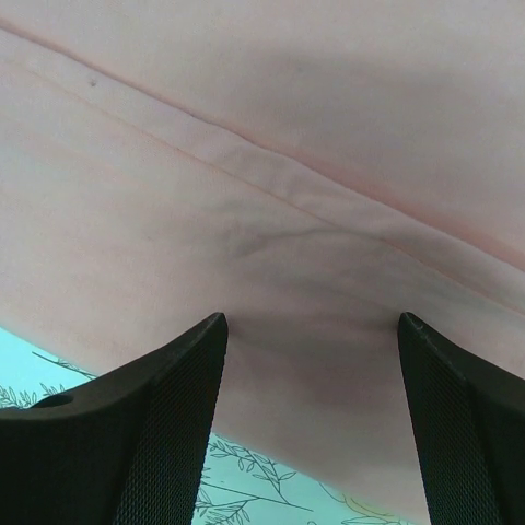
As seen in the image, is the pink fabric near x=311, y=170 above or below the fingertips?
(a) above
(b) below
a
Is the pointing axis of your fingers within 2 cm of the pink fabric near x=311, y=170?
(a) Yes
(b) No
b
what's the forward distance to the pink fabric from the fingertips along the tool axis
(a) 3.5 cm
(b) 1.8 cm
a
